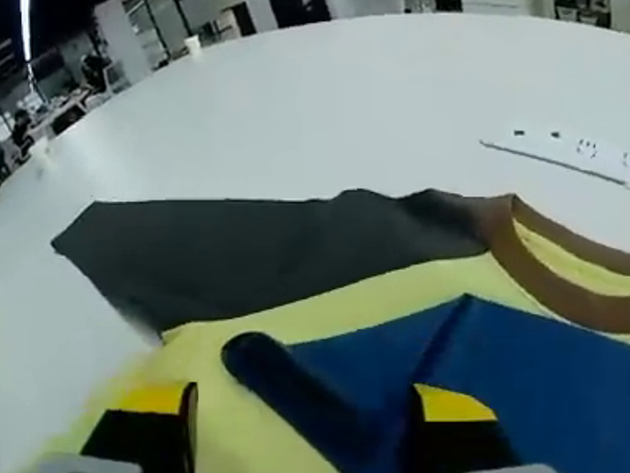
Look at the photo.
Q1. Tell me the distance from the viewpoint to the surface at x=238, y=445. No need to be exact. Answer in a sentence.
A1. Seen from the camera, the surface at x=238, y=445 lies at a depth of 13 cm.

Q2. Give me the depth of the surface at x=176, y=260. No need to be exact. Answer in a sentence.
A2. Relative to the camera, the surface at x=176, y=260 sits at a depth of 25 cm.

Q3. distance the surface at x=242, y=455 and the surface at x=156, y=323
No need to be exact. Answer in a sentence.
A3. The distance from the surface at x=242, y=455 to the surface at x=156, y=323 is 11 cm.

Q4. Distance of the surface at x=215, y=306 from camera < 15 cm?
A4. No

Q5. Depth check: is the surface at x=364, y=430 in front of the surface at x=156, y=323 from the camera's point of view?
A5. Yes

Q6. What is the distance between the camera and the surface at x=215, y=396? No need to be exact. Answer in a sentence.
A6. From the lens, the surface at x=215, y=396 is about 15 cm away.

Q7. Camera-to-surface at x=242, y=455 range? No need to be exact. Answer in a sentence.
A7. The photo places the surface at x=242, y=455 at a depth of 13 cm.

